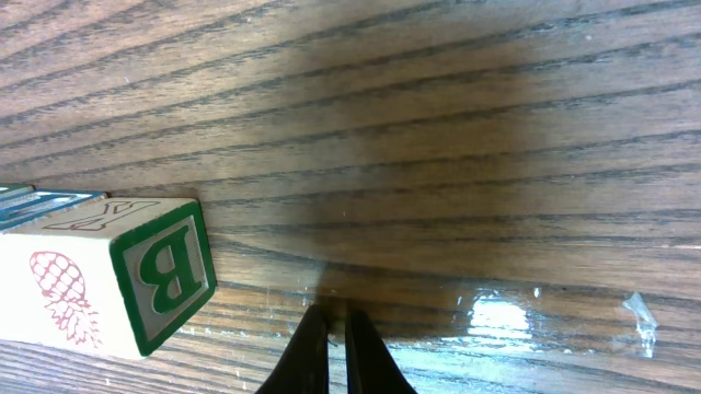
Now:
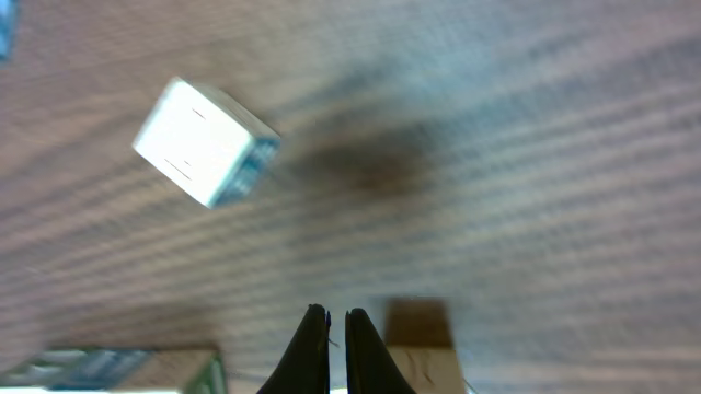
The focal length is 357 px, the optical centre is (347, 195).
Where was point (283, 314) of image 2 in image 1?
[300, 142]
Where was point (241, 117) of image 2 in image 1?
out of view
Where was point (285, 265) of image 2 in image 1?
[309, 44]
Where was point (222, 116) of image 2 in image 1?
out of view
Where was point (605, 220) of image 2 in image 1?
out of view
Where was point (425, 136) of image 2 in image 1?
out of view
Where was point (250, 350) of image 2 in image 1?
[245, 204]
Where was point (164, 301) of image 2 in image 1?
[113, 114]
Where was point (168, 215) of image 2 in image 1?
out of view
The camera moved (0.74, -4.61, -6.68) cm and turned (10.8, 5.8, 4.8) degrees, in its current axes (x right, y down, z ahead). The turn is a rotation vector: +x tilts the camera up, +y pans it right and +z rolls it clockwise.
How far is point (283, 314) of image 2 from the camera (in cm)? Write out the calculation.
In image 1: (300, 142)
Lens distortion: small
With the camera's turn undone = (300, 142) rotated by (-10.8, -5.8, -4.8) degrees = (262, 215)
Disparity in y = 215 − 314 = -99 px
Pixels from centre = 215 − 195 = 20 px
Depth = (focal length × move down − pixels from centre × move ahead) / disparity = (357 × (-4.61) − 20 × (-6.68)) / (-99) = (-1645.77 − (-133.6)) / (-99) = -1512.17 / (-99) = 15.3 cm
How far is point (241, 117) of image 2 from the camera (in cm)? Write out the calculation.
In image 1: out of view, so can't triangulate
Depth ≈ 12.2 cm
